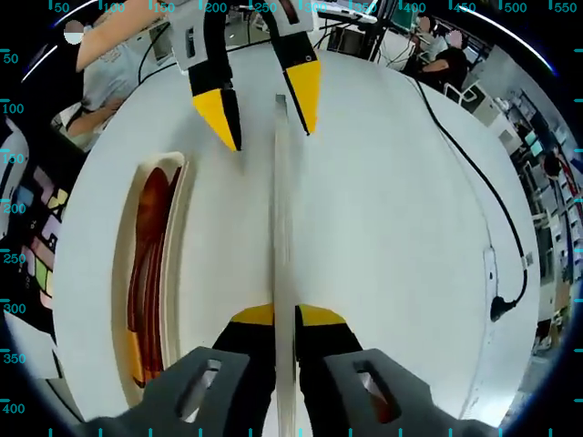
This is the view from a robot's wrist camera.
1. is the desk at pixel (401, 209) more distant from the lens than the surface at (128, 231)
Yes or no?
yes
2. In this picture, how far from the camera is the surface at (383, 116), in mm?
I'd estimate 213 mm.
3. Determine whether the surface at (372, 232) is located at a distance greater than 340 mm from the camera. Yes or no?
no
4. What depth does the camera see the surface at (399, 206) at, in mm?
160 mm, roughly.
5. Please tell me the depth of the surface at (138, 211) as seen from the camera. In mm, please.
Looks like 124 mm.
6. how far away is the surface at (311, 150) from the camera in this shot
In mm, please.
About 172 mm.
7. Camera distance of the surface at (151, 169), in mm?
Roughly 133 mm.
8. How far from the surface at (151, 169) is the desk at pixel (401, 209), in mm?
roughly 229 mm
